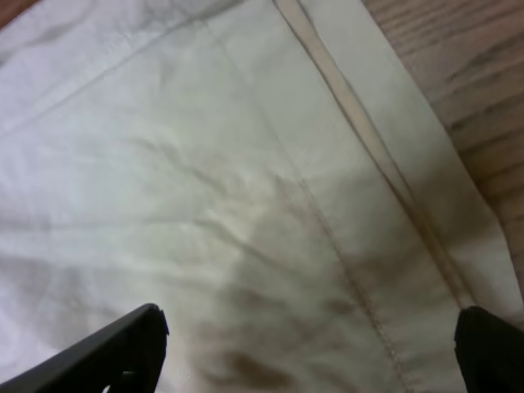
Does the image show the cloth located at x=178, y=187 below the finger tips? No.
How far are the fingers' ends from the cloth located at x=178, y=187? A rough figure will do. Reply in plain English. About 10 cm straight-line.
